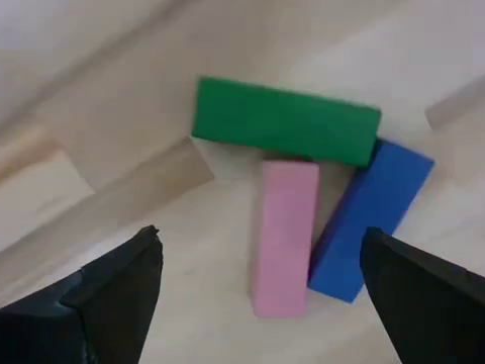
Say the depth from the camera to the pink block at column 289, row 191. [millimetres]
139 millimetres from the camera.
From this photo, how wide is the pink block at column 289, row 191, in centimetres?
Somewhere near 2.2 centimetres.
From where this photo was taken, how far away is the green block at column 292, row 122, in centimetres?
The camera is 13.1 centimetres from the green block at column 292, row 122.
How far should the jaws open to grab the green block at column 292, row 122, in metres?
Around 0.023 metres across.
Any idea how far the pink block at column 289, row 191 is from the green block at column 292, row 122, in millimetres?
It's about 29 millimetres.
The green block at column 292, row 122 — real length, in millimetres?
It's about 72 millimetres long.
